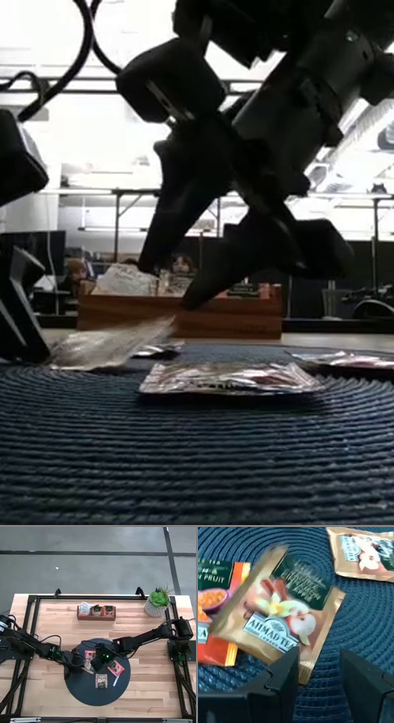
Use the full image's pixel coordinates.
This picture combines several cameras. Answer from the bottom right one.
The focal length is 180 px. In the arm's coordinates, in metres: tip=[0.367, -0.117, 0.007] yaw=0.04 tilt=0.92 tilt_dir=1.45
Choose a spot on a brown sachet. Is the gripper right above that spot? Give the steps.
Brown sachet: at (284, 617)
Going straight down, the gripper lands at: (320, 659)
Gap right in the image ~ -0.025 m
Gap up in the image ~ 0.024 m
Image right, in the arm's axes = (cos(yaw), sin(yaw)) = (cos(0.04), sin(0.04)) = (0.999, 0.040)
Image up, in the arm's axes = (-sin(yaw), cos(yaw)) = (-0.040, 0.999)
Move = gap right * image right + gap up * image up = -0.025 * (0.999, 0.040) + 0.024 * (-0.040, 0.999) = (-0.026, 0.023) m
Target = tip + move = (0.367, -0.117) + (-0.026, 0.023) = (0.341, -0.094) m
Distance to move = sqrt((-0.026)**2 + 0.023**2) = 0.035 m
Lined up (within 0.02 m)? 0.035 >= 0.02, so no
